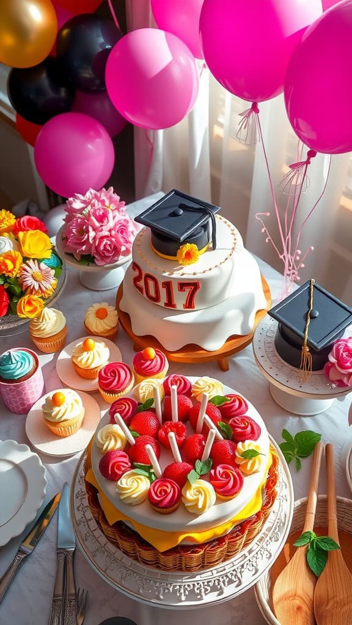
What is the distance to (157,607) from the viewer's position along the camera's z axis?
1.00 m

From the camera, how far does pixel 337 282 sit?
76.9 inches

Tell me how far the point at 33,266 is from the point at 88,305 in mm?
266

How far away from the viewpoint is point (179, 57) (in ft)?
4.67

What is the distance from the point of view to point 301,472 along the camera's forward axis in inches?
46.9

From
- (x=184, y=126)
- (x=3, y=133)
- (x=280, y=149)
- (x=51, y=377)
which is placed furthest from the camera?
(x=3, y=133)

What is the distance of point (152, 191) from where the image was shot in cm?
226

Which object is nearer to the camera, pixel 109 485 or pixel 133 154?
pixel 109 485

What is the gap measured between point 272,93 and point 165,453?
30.5 inches

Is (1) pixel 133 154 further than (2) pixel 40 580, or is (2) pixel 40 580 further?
(1) pixel 133 154

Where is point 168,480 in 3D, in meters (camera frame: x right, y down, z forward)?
(-0.01, 0.29, 0.95)

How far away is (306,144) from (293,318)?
1.16 feet

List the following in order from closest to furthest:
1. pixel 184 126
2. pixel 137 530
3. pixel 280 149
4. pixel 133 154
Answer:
1. pixel 137 530
2. pixel 280 149
3. pixel 184 126
4. pixel 133 154

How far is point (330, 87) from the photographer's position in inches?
38.0

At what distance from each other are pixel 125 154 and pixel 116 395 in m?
1.59

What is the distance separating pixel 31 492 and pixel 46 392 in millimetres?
289

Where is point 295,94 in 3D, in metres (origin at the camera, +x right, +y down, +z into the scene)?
(0.22, -0.41, 1.02)

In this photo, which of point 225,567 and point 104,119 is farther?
point 104,119

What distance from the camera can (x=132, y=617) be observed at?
1.02 m

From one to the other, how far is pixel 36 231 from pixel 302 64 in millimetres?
756

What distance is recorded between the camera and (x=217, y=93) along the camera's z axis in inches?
75.9

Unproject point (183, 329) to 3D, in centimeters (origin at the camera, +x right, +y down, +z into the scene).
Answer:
(2, 4, 131)

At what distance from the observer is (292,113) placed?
1048 mm
